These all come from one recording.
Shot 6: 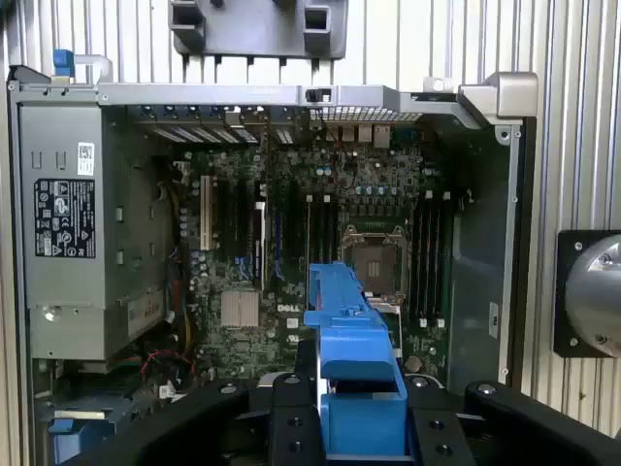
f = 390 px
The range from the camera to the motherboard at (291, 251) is 45.6 centimetres.
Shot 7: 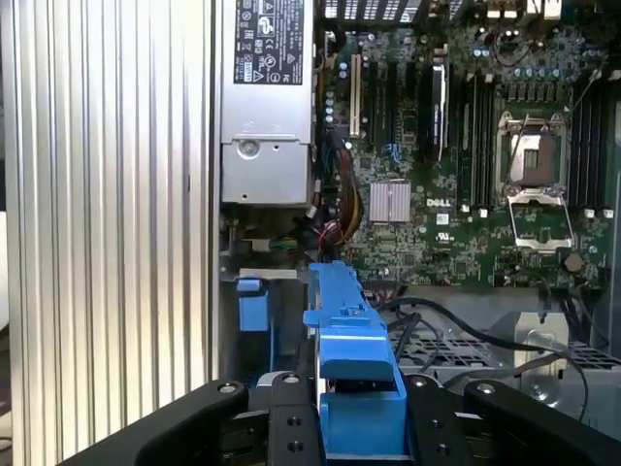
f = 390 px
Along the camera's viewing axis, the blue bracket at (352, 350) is 10.2 centimetres out.
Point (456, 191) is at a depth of 42.7 centimetres.
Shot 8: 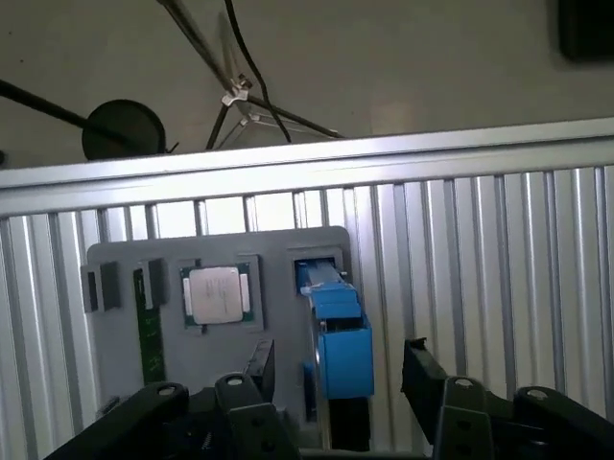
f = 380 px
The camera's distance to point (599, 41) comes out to 105.3 centimetres.
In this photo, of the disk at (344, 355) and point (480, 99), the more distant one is point (480, 99).
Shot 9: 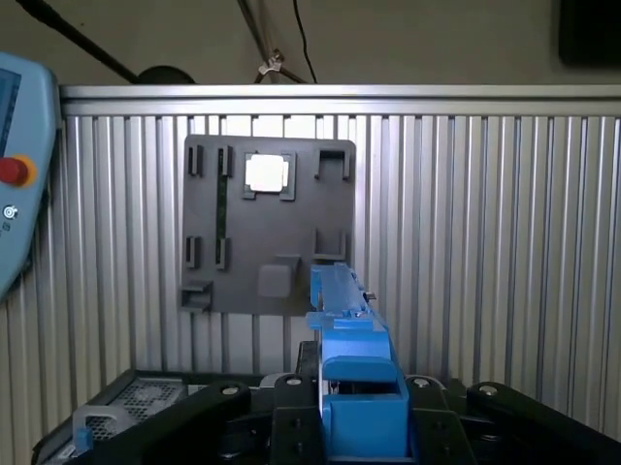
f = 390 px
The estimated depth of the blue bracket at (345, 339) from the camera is 11.3 centimetres.
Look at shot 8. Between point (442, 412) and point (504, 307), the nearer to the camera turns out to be point (442, 412).
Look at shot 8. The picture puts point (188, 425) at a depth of 10.3 centimetres.
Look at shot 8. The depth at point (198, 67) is 110.3 centimetres.
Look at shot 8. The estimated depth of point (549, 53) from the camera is 110.4 centimetres.
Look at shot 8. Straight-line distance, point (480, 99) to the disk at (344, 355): 117.2 centimetres.
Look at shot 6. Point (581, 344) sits 47.7 centimetres from the camera.
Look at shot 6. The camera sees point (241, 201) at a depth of 45.5 centimetres.
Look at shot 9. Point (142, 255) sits 47.2 centimetres from the camera.
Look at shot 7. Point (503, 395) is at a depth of 10.2 centimetres.
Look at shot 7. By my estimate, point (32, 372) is 48.3 centimetres from the camera.
